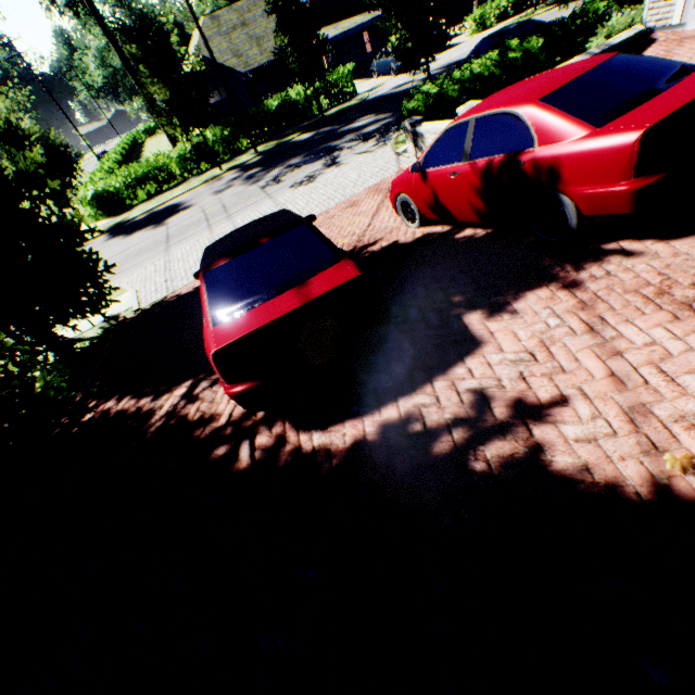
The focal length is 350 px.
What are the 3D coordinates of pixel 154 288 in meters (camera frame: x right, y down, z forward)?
(-6.20, -1.90, 11.17)

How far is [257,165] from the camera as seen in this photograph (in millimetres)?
18969

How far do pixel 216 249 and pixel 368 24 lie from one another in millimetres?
33028

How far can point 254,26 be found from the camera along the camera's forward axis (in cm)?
2955

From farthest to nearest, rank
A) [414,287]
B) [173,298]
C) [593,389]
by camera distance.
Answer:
[173,298]
[414,287]
[593,389]

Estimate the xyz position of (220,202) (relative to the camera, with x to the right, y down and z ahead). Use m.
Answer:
(-5.83, -6.68, 16.02)

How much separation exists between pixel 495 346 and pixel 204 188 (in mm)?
20495

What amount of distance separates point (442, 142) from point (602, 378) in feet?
13.4

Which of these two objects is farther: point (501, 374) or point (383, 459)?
point (501, 374)

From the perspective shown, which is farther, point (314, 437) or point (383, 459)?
point (314, 437)

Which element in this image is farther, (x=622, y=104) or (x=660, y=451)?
(x=622, y=104)

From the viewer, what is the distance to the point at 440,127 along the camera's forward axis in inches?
343

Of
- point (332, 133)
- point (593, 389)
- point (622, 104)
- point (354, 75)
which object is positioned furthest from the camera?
point (354, 75)

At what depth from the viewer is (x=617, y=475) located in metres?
2.20

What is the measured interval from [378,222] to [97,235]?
18787 mm

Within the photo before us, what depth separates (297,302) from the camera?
3168 millimetres

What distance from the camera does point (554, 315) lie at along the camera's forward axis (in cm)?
339

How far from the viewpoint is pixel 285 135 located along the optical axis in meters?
22.1

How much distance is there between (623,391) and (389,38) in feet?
46.6

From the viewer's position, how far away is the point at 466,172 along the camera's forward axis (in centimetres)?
473

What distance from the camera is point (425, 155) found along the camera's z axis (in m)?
5.51

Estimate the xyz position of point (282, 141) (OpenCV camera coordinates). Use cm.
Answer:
(-387, -1232, 2081)

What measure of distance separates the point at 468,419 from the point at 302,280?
2.00m
